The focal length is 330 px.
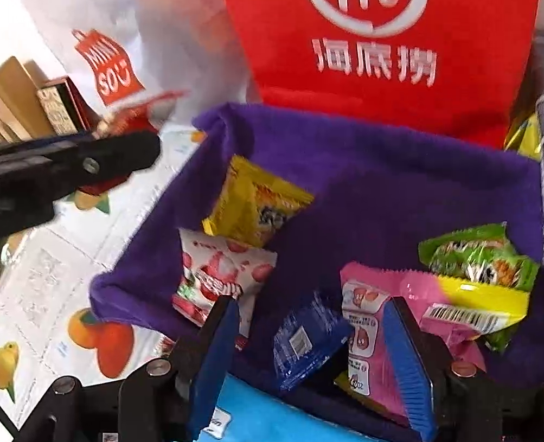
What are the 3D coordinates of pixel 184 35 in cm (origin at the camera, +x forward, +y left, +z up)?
(26.4, 8.4, 16.7)

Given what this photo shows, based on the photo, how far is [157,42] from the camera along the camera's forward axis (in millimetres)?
257

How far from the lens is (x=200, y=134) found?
0.362 m

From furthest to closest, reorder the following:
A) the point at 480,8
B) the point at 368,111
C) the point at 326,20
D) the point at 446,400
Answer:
the point at 368,111 → the point at 326,20 → the point at 480,8 → the point at 446,400

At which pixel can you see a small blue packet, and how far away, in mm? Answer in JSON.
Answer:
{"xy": [310, 346], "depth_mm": 165}

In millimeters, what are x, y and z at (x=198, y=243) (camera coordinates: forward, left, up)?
(225, 51, -15)

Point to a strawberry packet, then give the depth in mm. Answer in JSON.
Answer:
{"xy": [218, 273], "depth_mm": 222}

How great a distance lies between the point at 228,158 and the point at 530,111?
27.2 centimetres

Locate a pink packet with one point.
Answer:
(375, 321)

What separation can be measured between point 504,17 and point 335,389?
0.251 m

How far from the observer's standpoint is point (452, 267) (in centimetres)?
18.2

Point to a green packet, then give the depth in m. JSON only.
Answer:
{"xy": [478, 262], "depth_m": 0.162}

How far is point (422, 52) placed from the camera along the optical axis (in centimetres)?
18.9

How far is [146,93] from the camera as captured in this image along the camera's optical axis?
1.009 ft

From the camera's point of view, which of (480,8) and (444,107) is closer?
(480,8)

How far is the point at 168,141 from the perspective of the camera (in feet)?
1.225

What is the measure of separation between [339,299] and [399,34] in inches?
7.05

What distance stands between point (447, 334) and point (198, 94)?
29.9cm

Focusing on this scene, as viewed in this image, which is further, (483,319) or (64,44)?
(64,44)

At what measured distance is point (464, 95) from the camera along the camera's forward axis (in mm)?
201

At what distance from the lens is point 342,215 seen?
9.96 inches

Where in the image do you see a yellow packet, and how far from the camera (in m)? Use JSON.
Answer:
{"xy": [261, 210], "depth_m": 0.227}
